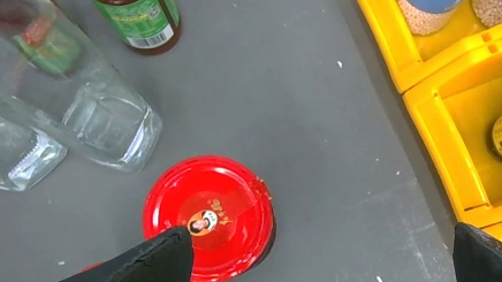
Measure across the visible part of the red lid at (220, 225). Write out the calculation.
True size ≈ 6.5 cm
Endpoints: (166, 172), (256, 260)
Size in pixels = √((256 - 166)² + (260 - 172)²) = 126 px
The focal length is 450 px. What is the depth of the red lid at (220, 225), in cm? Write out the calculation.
Distance from the camera = focal length · true size / size in pixels = 450 · 6.5 / 126 = 23.2 cm
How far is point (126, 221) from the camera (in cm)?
35.4
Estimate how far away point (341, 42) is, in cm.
39.1
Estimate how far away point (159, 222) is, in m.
0.226
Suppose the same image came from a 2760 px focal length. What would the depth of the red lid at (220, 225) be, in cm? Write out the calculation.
Distance from the camera = focal length · true size / size in pixels = 2760 · 6.5 / 126 = 142.4 cm
